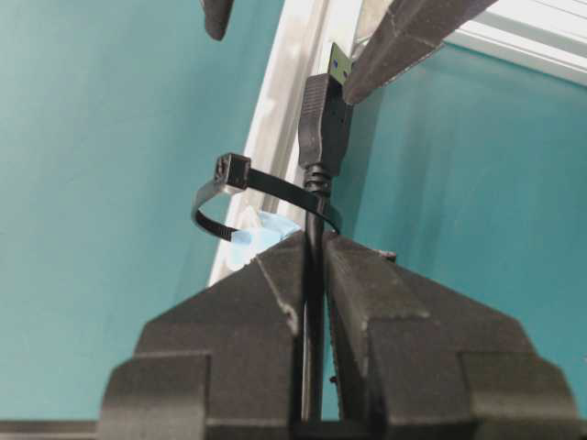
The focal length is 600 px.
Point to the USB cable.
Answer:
(323, 124)

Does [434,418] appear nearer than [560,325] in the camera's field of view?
Yes

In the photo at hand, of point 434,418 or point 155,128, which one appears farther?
point 155,128

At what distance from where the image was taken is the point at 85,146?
0.755 ft

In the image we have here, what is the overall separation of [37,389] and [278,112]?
0.425 ft

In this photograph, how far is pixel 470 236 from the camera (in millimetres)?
245

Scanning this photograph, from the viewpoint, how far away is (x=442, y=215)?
246 millimetres

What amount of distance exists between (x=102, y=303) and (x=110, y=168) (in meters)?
0.052

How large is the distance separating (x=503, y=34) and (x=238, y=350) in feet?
0.785

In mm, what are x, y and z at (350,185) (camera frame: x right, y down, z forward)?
(25, -18, 243)

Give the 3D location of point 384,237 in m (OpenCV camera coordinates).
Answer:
(0.038, 0.004, 0.239)

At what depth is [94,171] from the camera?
0.748ft

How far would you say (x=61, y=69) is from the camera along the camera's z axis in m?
0.237

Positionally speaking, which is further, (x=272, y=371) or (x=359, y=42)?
(x=359, y=42)

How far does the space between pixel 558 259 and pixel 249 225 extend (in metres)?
0.137

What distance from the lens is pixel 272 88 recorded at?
225mm

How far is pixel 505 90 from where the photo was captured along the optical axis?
267mm

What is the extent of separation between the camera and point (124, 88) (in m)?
0.240
